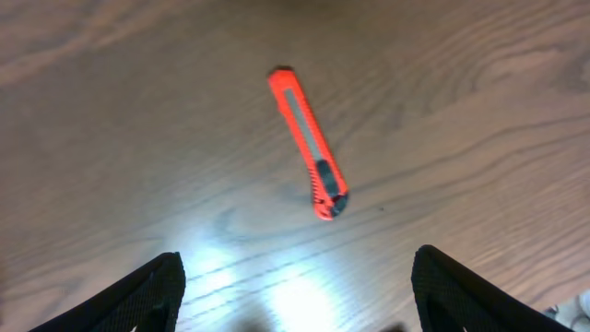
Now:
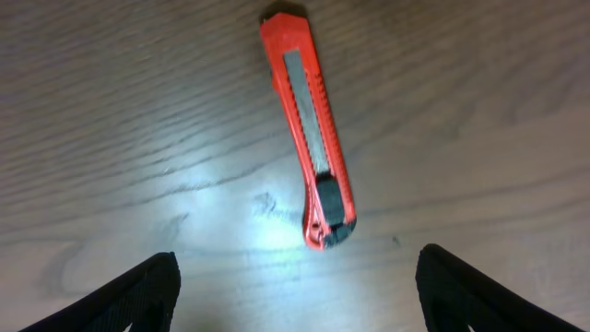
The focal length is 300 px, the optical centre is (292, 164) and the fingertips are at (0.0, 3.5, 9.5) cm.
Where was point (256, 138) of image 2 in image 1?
[274, 145]
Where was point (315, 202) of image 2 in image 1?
[318, 183]
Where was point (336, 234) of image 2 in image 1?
[337, 205]
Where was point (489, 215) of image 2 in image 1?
[442, 179]
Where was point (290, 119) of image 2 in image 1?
[292, 127]
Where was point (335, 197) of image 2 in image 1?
[330, 175]
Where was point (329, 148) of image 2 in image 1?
[320, 143]
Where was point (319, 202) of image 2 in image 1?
[320, 182]
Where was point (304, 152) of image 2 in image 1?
[304, 147]
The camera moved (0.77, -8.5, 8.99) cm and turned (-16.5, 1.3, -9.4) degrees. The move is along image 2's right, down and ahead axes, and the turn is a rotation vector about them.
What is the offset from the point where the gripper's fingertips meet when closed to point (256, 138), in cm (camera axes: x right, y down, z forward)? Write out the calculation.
Match in image 1: (274, 145)
Lens distortion: small
With the camera's turn undone = (274, 145) rotated by (16.5, -1.3, 9.4) degrees = (277, 51)
Shift in y = 51 - 138 = -87 px
Pixels from centre = 51 - 164 = -113 px
Depth = (focal length * move down - pixels from centre * move ahead) / shift = (300 * (-8.5) - (-113) * 8.99) / (-87) = (-2550 - (-1015.87)) / (-87) = -1534.13 / (-87) = 17.6 cm
Right of the camera = (x - centre x) * depth / focal length = (256 - 292) * 17.6 / 300 = -2.1 cm
Down from the camera = (y - centre y) * depth / focal length = (138 - 164) * 17.6 / 300 = -1.5 cm
Offset = (right, down, depth) - fingertips = (-2.1, -1.5, 17.6) - (0.0, 3.5, 9.5) = (-2.1, -5.0, 8.1) cm
Would the fingertips close on that exact spot? no
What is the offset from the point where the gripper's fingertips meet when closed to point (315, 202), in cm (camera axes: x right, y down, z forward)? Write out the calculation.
Match in image 1: (318, 183)
Lens distortion: small
With the camera's turn undone = (318, 183) rotated by (16.5, -1.3, 9.4) degrees = (315, 99)
Shift in y = 99 - 202 = -103 px
Pixels from centre = 99 - 164 = -65 px
Depth = (focal length * move down - pixels from centre * move ahead) / shift = (300 * (-8.5) - (-65) * 8.99) / (-103) = (-2550 - (-584.35)) / (-103) = -1965.65 / (-103) = 19.1 cm
Right of the camera = (x - centre x) * depth / focal length = (315 - 292) * 19.1 / 300 = 1.5 cm
Down from the camera = (y - centre y) * depth / focal length = (202 - 164) * 19.1 / 300 = 2.4 cm
Offset = (right, down, depth) - fingertips = (1.5, 2.4, 19.1) - (0.0, 3.5, 9.5) = (1.5, -1.1, 9.6) cm
Would the fingertips close on that exact spot? no
